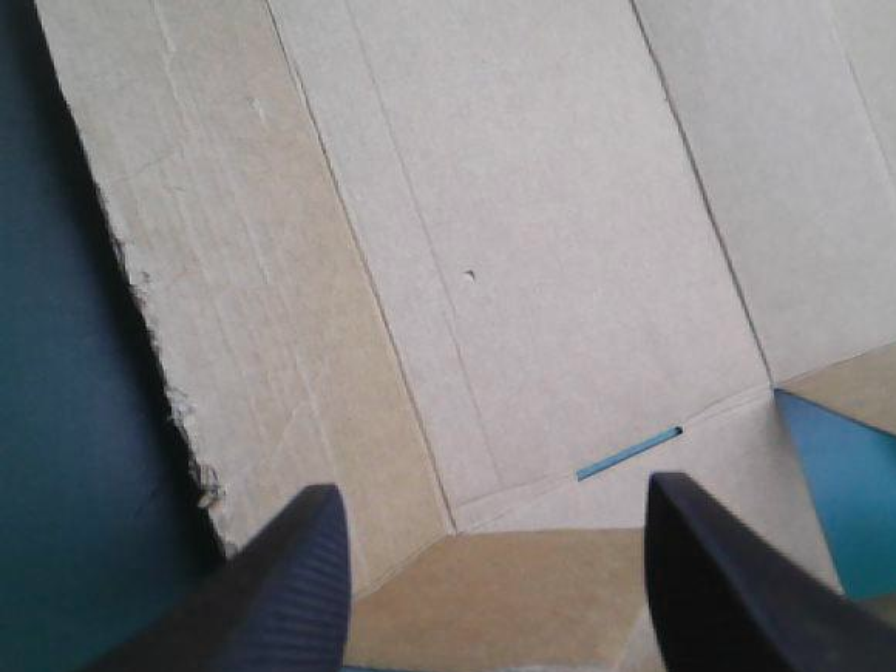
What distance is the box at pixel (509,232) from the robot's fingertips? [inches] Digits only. 8.5
